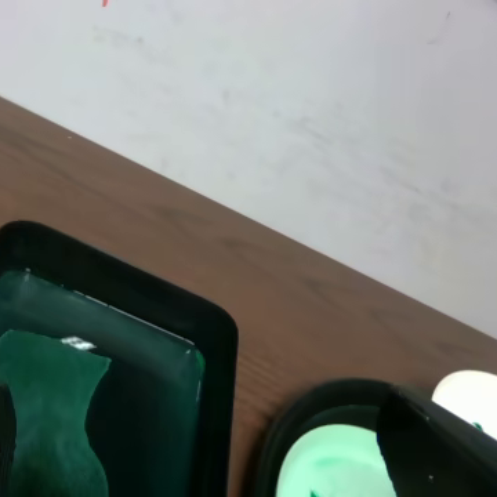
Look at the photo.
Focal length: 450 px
**Question:** Relative to my fingertips, how far to the side is the green sponge at (51, 373) in cm?
**Answer:** 8.0 centimeters left

**Question:** Where along the depth axis is the green sponge at (51, 373), counting from the camera in cm?
**Answer:** approximately 24.6 centimeters

